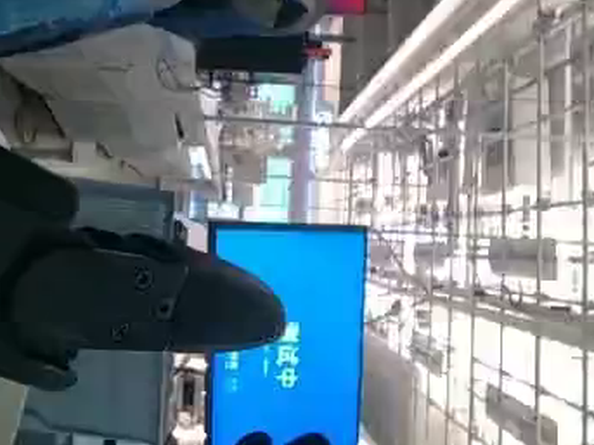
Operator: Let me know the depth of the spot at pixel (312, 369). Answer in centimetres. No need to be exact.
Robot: 146
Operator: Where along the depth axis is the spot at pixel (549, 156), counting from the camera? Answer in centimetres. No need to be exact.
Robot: 478
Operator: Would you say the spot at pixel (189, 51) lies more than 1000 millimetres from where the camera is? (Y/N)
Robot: Y
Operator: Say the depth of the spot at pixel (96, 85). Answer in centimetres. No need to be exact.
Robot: 270
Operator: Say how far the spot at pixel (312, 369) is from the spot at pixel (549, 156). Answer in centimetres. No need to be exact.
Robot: 378
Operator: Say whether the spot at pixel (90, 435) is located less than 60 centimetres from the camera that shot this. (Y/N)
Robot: N
